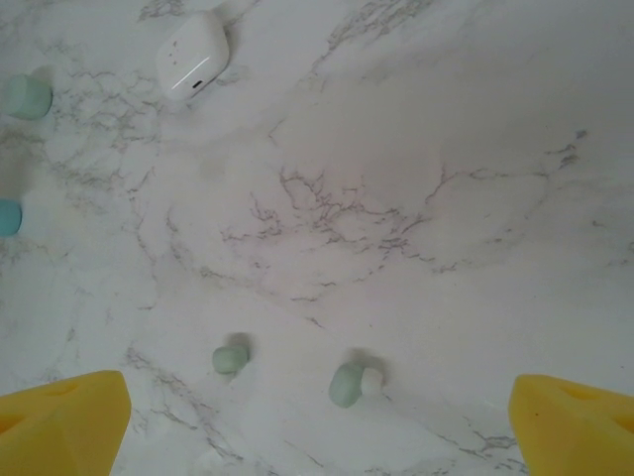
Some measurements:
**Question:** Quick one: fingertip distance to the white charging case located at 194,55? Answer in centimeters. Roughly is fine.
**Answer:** 23

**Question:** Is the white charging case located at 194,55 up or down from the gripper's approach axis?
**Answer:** up

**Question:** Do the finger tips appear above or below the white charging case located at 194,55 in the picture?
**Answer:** below

